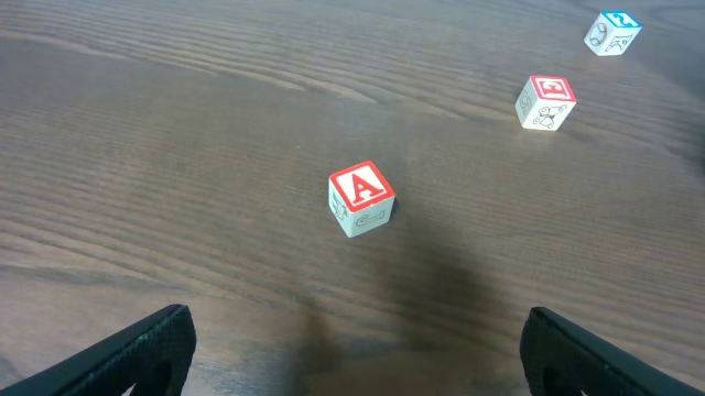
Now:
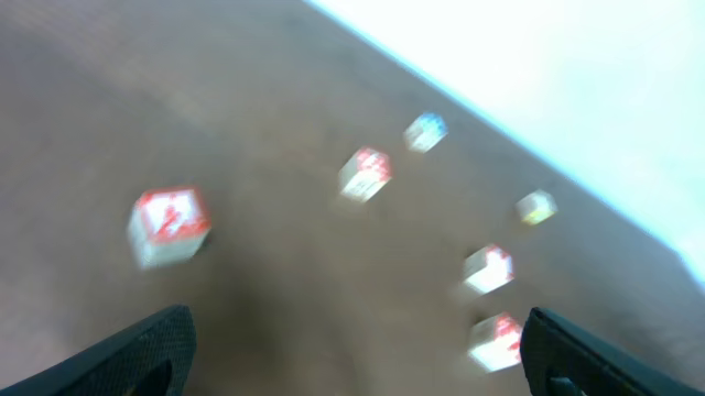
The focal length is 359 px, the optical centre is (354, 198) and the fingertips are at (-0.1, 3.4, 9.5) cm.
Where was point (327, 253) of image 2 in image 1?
[523, 195]
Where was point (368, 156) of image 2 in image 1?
[544, 80]
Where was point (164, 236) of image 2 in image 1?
[359, 205]
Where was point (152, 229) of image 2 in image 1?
[347, 201]
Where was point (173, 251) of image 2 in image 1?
[370, 218]
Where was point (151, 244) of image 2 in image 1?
[350, 215]
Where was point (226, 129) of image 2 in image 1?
[384, 97]
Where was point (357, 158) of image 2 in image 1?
[532, 85]
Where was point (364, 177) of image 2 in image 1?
[546, 104]
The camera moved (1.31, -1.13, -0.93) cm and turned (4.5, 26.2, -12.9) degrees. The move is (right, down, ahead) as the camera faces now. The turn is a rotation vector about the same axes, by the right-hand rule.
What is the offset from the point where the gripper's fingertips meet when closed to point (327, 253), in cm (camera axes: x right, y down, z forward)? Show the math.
In image 1: (523, 195)
Lens distortion: small
With the camera's turn undone = (523, 195) rotated by (-4.5, -26.2, 12.9) degrees = (343, 239)
Parallax in x = 343 - 327 = 16 px
Pixels from centre = 343 - 354 = -11 px
Depth = (focal length * move right - pixels from centre * move ahead) / parallax = (359 * 1.31 - (-11) * (-0.93)) / 16 = (470.29 - 10.23) / 16 = 460.06 / 16 = 28.8 cm
Right of the camera = (x - centre x) * depth / focal length = (327 - 354) * 28.8 / 359 = -2.2 cm
Down from the camera = (y - centre y) * depth / focal length = (253 - 198) * 28.8 / 359 = 4.4 cm
From the fingertips = (right, down, depth) - fingertips = (-2.2, 4.4, 28.8) - (-0.1, 3.4, 9.5) = (-2.1, 1.0, 19.3) cm
Is that point where the fingertips would close? no
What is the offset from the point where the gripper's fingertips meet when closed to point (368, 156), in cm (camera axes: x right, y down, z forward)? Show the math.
In image 1: (544, 80)
Lens distortion: small, but the parallax is too slight for a reliable depth
Depth by eye: about 33.4 cm
Right of the camera = (x - centre x) * depth / focal length = (368 - 354) * 33.4 / 359 = 1.3 cm
Down from the camera = (y - centre y) * depth / focal length = (156 - 198) * 33.4 / 359 = -3.9 cm
From the fingertips = (right, down, depth) - fingertips = (1.3, -3.9, 33.4) - (-0.1, 3.4, 9.5) = (1.4, -7.3, 23.9) cm
Is that point where the fingertips would close? no
